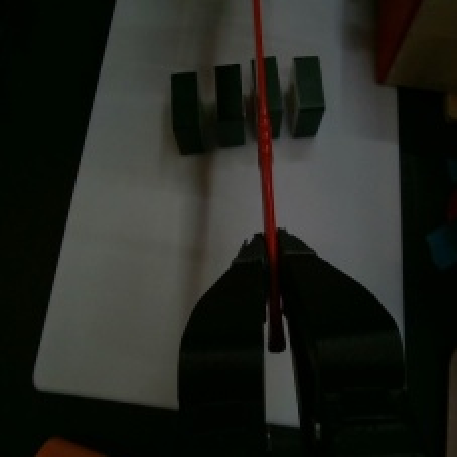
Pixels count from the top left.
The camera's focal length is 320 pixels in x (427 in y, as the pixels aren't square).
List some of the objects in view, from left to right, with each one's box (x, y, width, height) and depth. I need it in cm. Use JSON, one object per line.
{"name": "dark green block", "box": [171, 72, 34, 83], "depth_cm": 24.4}
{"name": "dark green block", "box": [215, 64, 31, 83], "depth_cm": 25.2}
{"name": "dark green block", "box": [252, 56, 32, 83], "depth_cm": 24.9}
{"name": "dark green block", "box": [292, 56, 34, 81], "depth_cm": 24.9}

